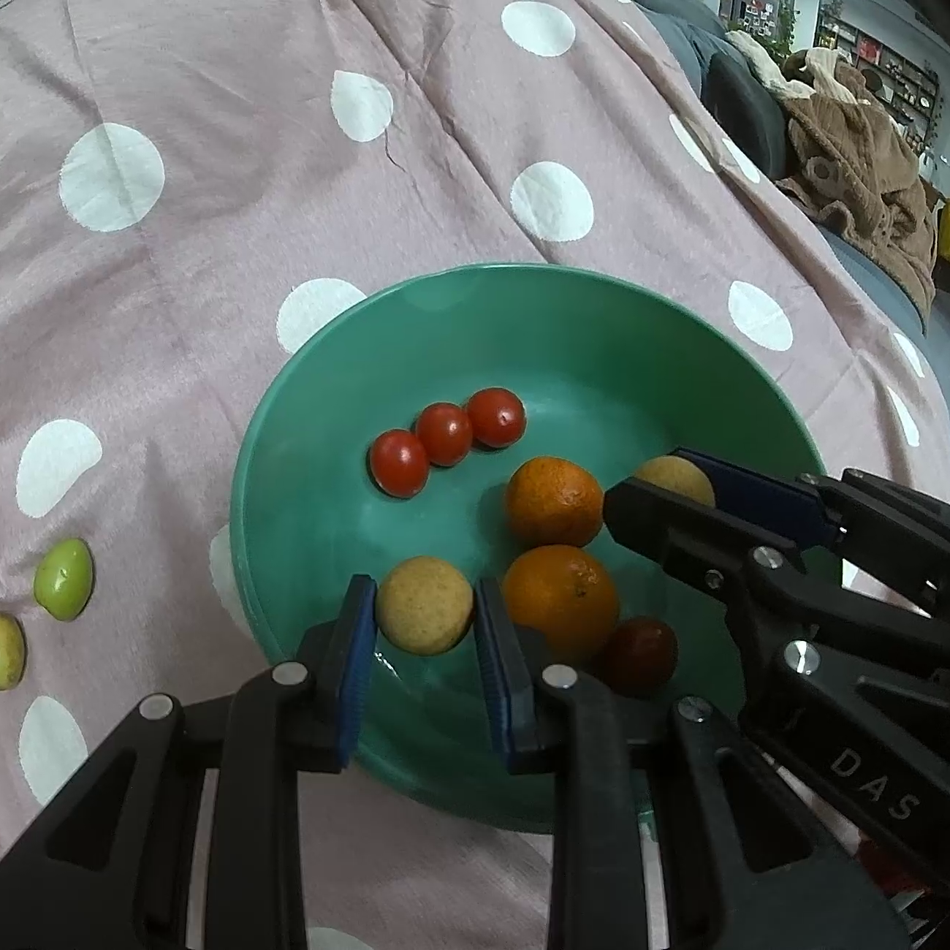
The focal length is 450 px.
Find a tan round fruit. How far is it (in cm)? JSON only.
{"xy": [422, 598], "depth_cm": 10.5}
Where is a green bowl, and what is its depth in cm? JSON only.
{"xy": [617, 374], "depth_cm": 20.6}
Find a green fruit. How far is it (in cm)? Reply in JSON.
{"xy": [65, 575], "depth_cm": 16.9}
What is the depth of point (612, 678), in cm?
14.3
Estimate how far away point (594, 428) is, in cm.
21.9
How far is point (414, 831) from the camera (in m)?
0.109
